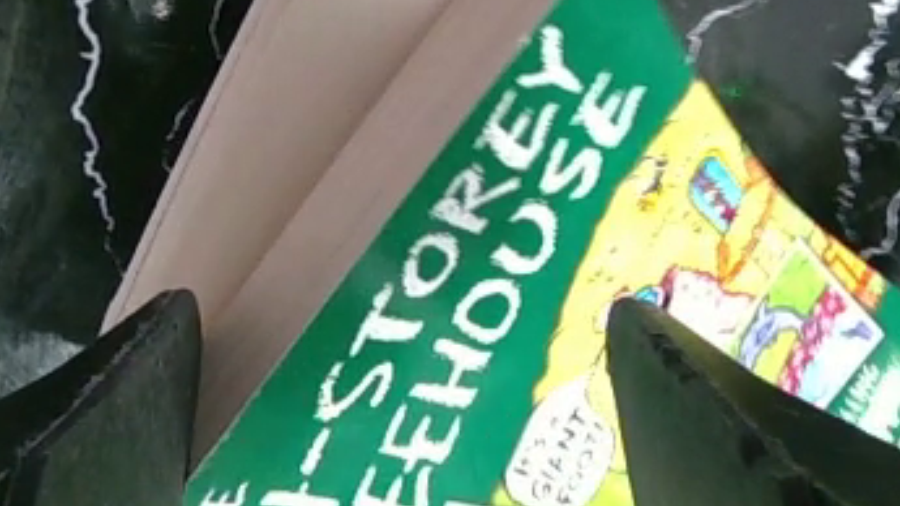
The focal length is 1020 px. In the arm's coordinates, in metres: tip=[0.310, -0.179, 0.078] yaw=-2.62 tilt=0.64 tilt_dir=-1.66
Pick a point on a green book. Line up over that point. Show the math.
Green book: at (408, 225)
Spot straight below the gripper: (398, 306)
Gap right in the picture ≈ 0.002 m
Gap up in the picture ≈ 0.013 m
Picture right, in the arm's axes = (cos(yaw), sin(yaw)) = (cos(-2.62), sin(-2.62)) = (-0.867, -0.498)
Picture up, in the arm's axes = (-sin(yaw), cos(yaw)) = (0.498, -0.867)
Move = gap right * picture right + gap up * picture up = 0.002 * (-0.867, -0.498) + 0.013 * (0.498, -0.867) = (0.005, -0.012) m
Goal = tip + move = (0.310, -0.179) + (0.005, -0.012) = (0.315, -0.191) m
Distance to move = sqrt(0.005^2 + (-0.012)^2) = 0.013 m
Lined up before moving (within 0.02 m)? 0.013 < 0.02, so yes
